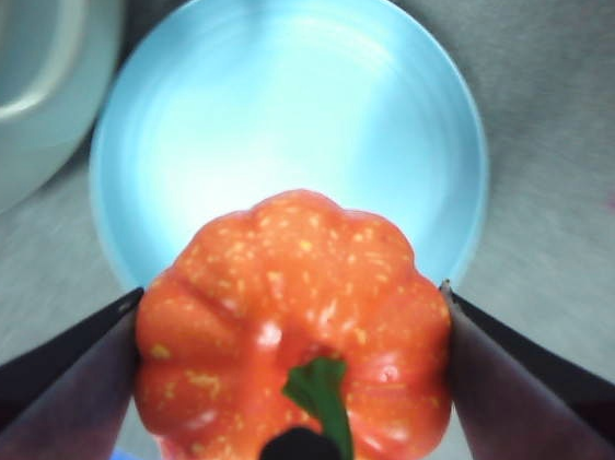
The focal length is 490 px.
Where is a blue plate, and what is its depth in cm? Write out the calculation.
Position in the image: (279, 82)
Opposite edges: (95, 134), (480, 126)
Size in the image = sqrt((480 - 95)^2 + (134 - 126)^2) = 385 px
Actual size ≈ 19.7 cm
Distance from the camera = focal length * actual size / size in the image = 490 * 19.7 / 385 = 25.1 cm
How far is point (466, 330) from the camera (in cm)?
11.0
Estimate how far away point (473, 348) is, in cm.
10.7
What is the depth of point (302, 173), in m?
0.275
